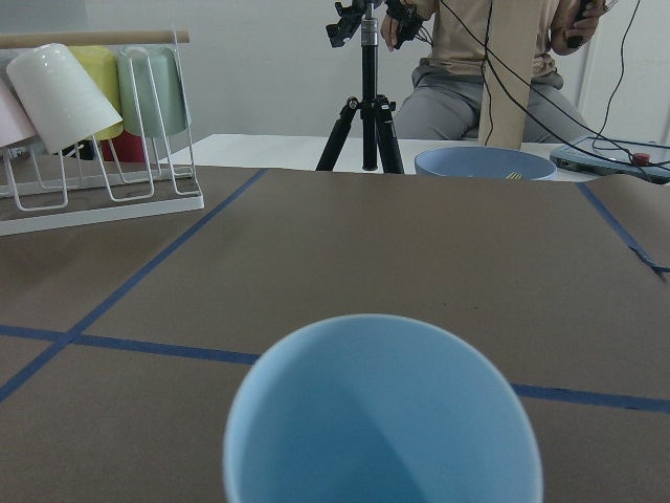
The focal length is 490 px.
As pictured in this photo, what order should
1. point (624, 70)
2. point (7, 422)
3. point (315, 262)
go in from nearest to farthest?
point (7, 422)
point (315, 262)
point (624, 70)

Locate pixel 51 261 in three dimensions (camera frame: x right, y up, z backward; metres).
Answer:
(-0.242, -0.006, -0.415)

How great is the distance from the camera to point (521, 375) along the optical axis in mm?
275

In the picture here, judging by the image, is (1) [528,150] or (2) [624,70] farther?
(2) [624,70]

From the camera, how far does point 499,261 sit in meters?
0.406

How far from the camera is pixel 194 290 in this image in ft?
1.203

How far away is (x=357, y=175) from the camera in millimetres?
630

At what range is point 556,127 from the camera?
1342 mm

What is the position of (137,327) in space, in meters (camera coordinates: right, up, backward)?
(-0.132, -0.049, -0.324)

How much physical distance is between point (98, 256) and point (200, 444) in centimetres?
25.2

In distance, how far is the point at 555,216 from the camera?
49.4 centimetres

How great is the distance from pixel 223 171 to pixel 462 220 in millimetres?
334

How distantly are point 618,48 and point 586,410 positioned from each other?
241.7 centimetres

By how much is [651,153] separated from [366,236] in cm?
85.7

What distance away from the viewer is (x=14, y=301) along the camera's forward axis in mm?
355

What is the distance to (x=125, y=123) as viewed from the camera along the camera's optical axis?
529 millimetres

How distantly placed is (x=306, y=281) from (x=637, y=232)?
0.318 meters

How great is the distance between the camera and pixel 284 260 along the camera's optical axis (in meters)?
0.411

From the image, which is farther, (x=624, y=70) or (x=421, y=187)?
(x=624, y=70)

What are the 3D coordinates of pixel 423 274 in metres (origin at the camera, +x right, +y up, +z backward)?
(0.070, -0.016, -0.387)

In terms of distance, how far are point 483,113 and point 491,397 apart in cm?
115.9

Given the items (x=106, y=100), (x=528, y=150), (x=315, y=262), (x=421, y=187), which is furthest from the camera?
(x=528, y=150)

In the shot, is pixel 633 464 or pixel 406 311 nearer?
pixel 633 464
